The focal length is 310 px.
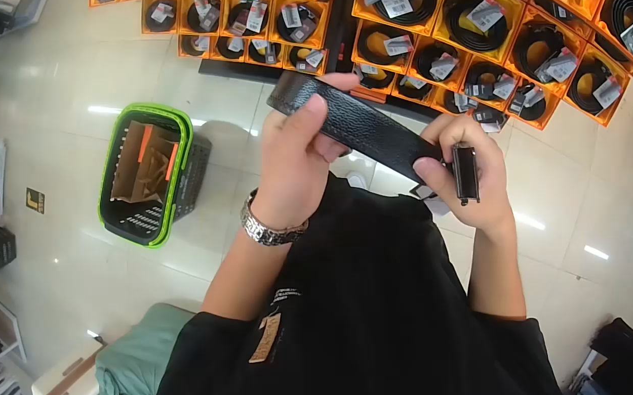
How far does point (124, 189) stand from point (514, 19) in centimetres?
127.8

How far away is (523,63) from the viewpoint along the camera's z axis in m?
0.48

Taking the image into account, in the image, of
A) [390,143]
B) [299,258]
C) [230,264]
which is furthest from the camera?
[299,258]

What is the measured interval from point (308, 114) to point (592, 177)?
6.037 ft

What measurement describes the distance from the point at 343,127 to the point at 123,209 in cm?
129.7

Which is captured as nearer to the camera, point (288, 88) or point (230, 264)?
point (288, 88)

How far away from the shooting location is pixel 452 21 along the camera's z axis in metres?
0.48

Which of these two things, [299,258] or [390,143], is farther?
[299,258]

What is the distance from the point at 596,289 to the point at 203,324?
7.206 feet

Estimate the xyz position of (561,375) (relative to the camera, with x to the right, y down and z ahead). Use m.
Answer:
(1.785, 1.222, 1.460)

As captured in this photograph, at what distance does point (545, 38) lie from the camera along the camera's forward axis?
444 mm

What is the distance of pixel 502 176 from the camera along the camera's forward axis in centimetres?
23.0

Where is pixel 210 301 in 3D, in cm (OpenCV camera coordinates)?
(-12.9, 12.2, 34.8)

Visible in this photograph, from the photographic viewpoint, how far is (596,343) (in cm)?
135.0

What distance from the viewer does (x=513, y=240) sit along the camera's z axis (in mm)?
277

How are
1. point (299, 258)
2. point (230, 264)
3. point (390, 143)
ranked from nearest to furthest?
point (390, 143) < point (230, 264) < point (299, 258)

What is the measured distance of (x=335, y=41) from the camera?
3.400ft

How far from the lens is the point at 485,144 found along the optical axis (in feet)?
0.71

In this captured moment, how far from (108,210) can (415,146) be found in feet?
4.20

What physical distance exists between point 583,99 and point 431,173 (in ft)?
1.84

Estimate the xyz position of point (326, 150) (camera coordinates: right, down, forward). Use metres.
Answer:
(0.008, -0.037, 0.245)

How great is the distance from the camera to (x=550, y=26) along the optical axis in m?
0.42
